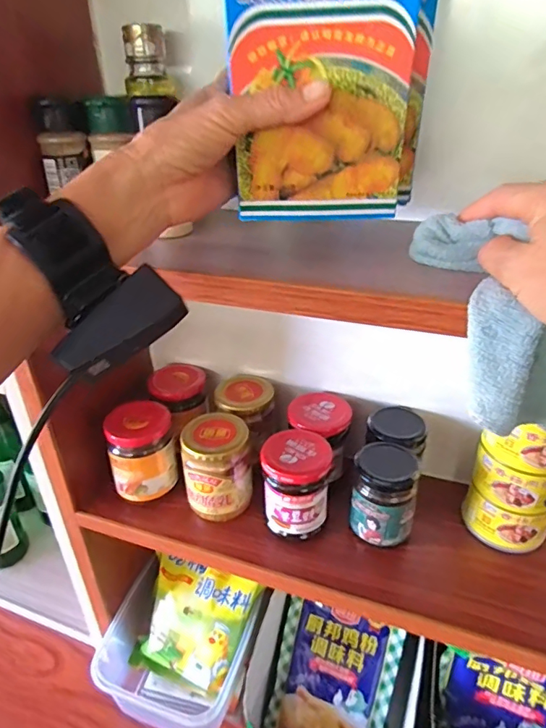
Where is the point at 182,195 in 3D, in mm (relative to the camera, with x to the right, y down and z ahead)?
(-54, -100, 285)

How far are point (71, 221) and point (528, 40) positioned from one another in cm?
34.2

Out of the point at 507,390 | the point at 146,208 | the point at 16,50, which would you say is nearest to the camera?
the point at 507,390

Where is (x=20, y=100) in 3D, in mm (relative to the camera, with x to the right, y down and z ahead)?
(-191, -199, 360)

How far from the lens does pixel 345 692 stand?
54.8 centimetres

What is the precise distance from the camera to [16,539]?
28.95 inches

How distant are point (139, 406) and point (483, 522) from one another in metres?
0.35

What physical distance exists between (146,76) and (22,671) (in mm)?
723

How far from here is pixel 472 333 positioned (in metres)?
0.26

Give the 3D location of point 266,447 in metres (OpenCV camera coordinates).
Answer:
(-0.006, 0.077, 0.451)

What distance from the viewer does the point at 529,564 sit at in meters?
0.45

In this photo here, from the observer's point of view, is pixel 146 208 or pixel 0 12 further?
pixel 0 12

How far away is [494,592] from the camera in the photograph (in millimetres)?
453

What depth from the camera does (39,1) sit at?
1.191 feet

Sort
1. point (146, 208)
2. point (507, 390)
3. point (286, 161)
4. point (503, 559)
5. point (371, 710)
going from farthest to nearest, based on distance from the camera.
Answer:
point (371, 710)
point (503, 559)
point (286, 161)
point (146, 208)
point (507, 390)

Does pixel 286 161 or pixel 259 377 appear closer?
pixel 286 161

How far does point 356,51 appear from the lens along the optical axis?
271 mm

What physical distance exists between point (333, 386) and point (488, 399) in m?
0.28

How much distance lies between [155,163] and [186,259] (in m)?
0.14

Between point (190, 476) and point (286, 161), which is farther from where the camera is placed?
point (190, 476)

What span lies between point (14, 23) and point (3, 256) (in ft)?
0.77

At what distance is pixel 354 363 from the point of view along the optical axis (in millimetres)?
520

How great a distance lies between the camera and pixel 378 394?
51.2cm
